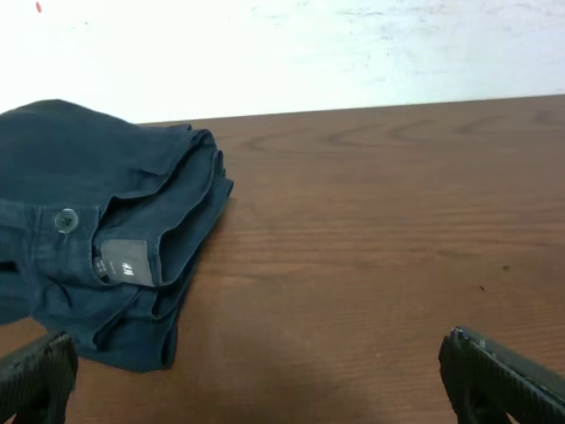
How far in front of the end effector tip, along its axis, is the round button seen at [63, 220]? Reply in plain English.
The fingertips would come level with the round button seen at [63, 220] after a forward move of 150mm.
Does the TCP fall short of the small dark label seen at [128, 262] after 200mm along its heading?
No
gripper has to go right for the round button seen at [63, 220]?
No
How far left or right of the fingertips is the small dark label seen at [128, 262]? Reply in plain English.
The side-to-side move that centers the gripper on the small dark label seen at [128, 262] is 82mm to the left.
